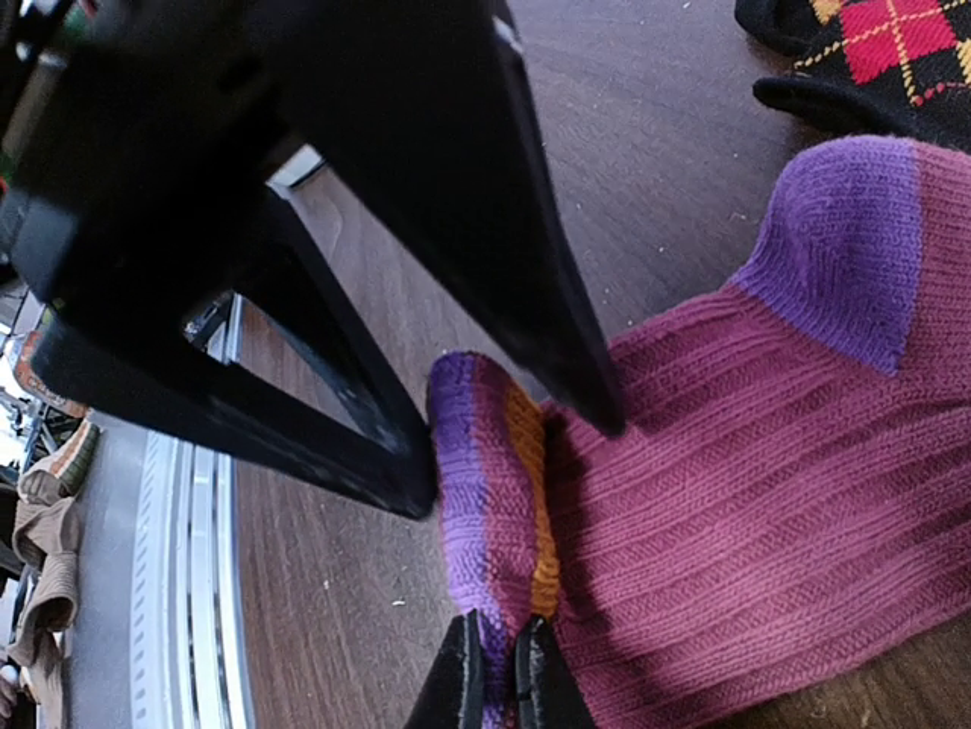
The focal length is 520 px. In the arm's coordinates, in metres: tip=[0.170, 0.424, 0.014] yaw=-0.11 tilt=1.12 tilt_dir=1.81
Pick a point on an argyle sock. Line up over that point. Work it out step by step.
Argyle sock: at (880, 46)
Spot straight below the gripper: (531, 639)
Gap right in the picture: about 0.130 m
Gap up in the picture: about 0.116 m
Picture right, in the arm's axes = (cos(yaw), sin(yaw)) = (cos(-0.11), sin(-0.11)) = (0.994, -0.110)
Picture up, in the arm's axes = (-sin(yaw), cos(yaw)) = (0.110, 0.994)
Move = gap right * picture right + gap up * picture up = 0.130 * (0.994, -0.110) + 0.116 * (0.110, 0.994) = (0.142, 0.101) m
Goal = tip + move = (0.170, 0.424) + (0.142, 0.101) = (0.312, 0.525) m
Distance to move = sqrt(0.142^2 + 0.101^2) = 0.174 m
Lined up to begin with (within 0.02 m)? 0.174 >= 0.02, so no
